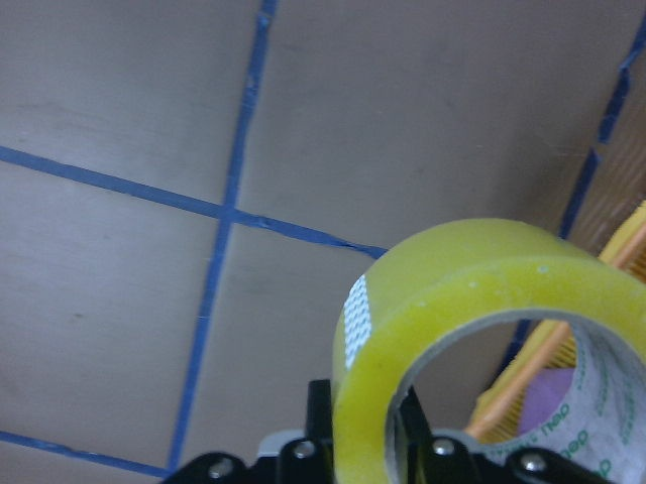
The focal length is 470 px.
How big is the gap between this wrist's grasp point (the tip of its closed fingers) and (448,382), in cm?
23.7

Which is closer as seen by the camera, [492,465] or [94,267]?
[492,465]

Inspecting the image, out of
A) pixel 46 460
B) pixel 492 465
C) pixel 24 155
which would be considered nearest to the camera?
pixel 492 465

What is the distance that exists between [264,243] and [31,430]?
0.849 ft

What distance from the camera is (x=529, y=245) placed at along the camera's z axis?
0.414 feet

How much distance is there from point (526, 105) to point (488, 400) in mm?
213

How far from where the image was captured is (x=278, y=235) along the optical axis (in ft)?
1.112

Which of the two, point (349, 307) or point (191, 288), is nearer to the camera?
point (349, 307)

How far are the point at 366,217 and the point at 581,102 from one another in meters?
0.164

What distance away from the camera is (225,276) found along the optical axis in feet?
1.141

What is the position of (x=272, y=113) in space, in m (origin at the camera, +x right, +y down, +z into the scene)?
(-0.038, -0.085, 0.315)

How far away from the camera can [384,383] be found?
12.4 cm

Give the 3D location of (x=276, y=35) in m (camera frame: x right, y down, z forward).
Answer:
(-0.034, -0.131, 0.301)

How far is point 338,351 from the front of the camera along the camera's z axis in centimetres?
14.2

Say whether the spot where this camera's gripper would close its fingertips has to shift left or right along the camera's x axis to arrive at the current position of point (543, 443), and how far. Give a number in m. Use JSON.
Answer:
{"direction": "right", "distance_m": 0.069}

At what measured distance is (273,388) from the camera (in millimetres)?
375

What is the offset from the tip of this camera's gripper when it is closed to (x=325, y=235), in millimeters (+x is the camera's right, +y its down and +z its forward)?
(-13, -63, 180)

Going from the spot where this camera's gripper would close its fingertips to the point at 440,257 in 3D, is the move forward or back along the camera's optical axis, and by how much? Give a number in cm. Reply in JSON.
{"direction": "back", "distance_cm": 2.8}

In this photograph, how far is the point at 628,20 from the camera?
29.8cm

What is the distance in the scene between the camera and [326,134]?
0.319m

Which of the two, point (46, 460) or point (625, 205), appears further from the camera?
point (46, 460)

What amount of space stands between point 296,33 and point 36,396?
34.7cm

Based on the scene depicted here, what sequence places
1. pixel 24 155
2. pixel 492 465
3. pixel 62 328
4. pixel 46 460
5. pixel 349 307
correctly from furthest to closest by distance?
1. pixel 46 460
2. pixel 62 328
3. pixel 24 155
4. pixel 349 307
5. pixel 492 465

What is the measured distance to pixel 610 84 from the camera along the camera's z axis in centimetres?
31.0

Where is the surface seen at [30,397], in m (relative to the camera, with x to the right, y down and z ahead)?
(-0.243, 0.129, 0.377)

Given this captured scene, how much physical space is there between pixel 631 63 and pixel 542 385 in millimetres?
230

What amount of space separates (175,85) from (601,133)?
0.952ft
